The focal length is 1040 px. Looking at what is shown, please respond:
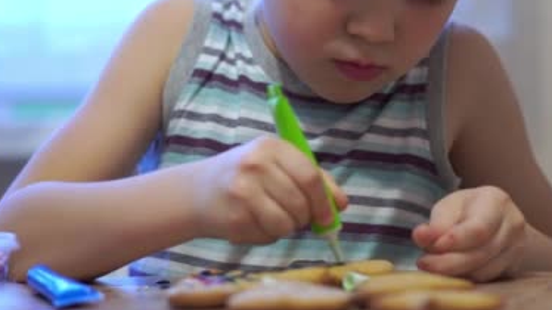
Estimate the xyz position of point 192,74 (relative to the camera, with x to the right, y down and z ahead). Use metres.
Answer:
(-0.09, -0.09, 1.18)

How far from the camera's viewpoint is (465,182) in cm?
126

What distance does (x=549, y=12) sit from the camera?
1882mm

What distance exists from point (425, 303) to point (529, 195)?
24.5 inches

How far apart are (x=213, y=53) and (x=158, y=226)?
344mm

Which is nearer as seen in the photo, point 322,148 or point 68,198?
point 68,198

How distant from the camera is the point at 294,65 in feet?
3.66

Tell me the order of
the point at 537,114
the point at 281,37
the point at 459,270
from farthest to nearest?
1. the point at 537,114
2. the point at 281,37
3. the point at 459,270

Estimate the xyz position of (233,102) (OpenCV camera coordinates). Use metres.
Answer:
(-0.05, -0.06, 1.19)

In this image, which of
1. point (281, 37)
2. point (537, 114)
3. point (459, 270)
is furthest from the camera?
point (537, 114)

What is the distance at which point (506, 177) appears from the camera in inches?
48.5

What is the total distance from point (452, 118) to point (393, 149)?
0.08m

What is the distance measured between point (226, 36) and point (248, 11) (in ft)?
0.16

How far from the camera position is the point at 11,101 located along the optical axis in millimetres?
1995

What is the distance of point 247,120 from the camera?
1.17 meters

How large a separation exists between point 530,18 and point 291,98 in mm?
864

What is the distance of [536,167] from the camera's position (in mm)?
1245

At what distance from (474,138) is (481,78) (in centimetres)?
7

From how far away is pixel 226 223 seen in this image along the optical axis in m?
0.83

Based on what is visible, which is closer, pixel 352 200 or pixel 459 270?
pixel 459 270

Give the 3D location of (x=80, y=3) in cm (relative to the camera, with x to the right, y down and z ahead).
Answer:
(-37, -29, 196)

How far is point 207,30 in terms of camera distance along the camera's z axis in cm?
122

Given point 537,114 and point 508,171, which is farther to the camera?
point 537,114
